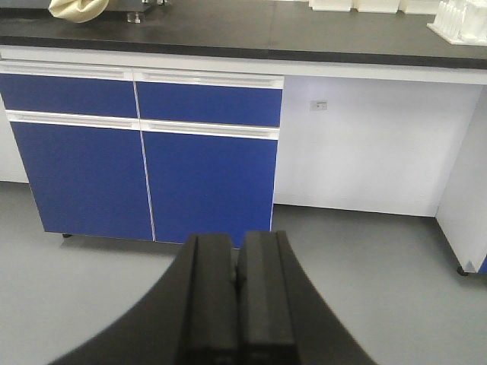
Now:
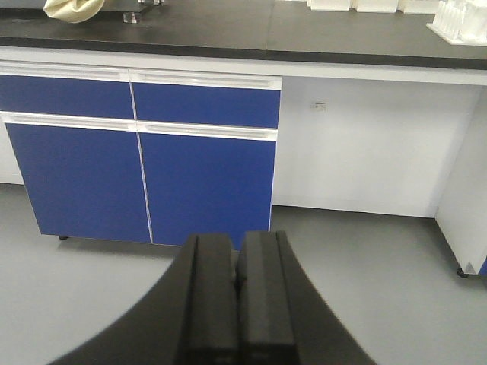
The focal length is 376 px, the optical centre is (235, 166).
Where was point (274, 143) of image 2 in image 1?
[275, 141]
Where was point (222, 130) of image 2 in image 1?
[224, 129]
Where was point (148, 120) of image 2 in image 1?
[151, 119]
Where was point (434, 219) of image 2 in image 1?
[434, 218]
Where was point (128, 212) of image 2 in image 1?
[131, 210]
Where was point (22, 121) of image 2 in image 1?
[27, 119]
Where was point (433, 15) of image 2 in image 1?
[433, 15]
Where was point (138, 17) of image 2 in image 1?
[141, 17]
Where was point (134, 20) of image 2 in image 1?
[137, 20]
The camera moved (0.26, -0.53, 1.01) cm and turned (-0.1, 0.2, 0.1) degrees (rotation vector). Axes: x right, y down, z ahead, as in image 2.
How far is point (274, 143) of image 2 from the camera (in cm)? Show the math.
In image 1: (275, 141)
Lens distortion: small
Without the rotation = (275, 141) rotated by (0.1, -0.2, -0.1) degrees = (274, 140)
Disparity in y = 140 - 143 = -3 px, too small to triangulate
Depth ≈ 101.4 cm
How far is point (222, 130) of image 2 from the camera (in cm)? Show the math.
In image 1: (224, 129)
Lens distortion: small
Without the rotation = (224, 129) rotated by (0.1, -0.2, -0.1) degrees = (223, 128)
Disparity in y = 128 - 130 = -2 px, too small to triangulate
Depth ≈ 101.4 cm
